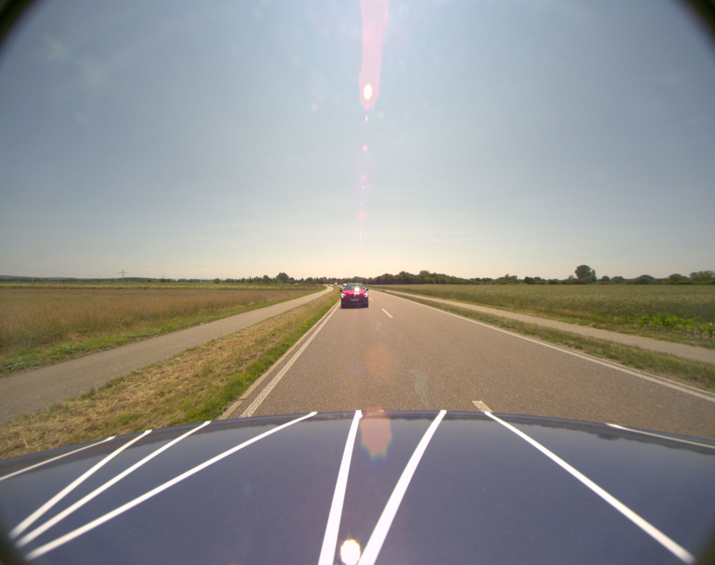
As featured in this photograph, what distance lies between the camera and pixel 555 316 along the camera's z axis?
1460 cm

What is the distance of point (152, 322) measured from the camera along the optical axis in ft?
37.8

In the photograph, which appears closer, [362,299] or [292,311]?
[362,299]

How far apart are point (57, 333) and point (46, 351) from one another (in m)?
0.57

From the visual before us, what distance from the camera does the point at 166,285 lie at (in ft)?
225

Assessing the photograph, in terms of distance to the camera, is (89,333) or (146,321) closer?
(89,333)

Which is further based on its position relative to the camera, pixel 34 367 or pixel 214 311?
pixel 214 311

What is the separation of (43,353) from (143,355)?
7.87ft

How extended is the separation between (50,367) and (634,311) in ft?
77.3

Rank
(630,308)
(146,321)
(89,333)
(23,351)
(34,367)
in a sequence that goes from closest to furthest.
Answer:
(34,367) < (23,351) < (89,333) < (146,321) < (630,308)

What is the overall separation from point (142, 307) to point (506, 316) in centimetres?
1958

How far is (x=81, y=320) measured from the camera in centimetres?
892

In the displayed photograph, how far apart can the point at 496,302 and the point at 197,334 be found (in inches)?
886

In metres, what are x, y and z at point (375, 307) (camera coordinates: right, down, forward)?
(1.08, 1.48, 16.71)

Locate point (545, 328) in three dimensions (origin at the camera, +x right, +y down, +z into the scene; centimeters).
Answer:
(840, 194, 1131)

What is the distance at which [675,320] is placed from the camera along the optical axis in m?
11.1

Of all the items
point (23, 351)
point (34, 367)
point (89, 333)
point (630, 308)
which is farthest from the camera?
point (630, 308)

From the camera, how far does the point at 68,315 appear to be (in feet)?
30.2

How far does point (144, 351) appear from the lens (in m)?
7.98

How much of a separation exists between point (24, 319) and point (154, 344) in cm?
374

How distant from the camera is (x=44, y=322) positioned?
8.19 m

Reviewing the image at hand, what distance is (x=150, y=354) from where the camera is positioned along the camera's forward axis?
756 centimetres

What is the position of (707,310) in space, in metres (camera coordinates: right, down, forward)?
(19.13, 1.38, 13.76)
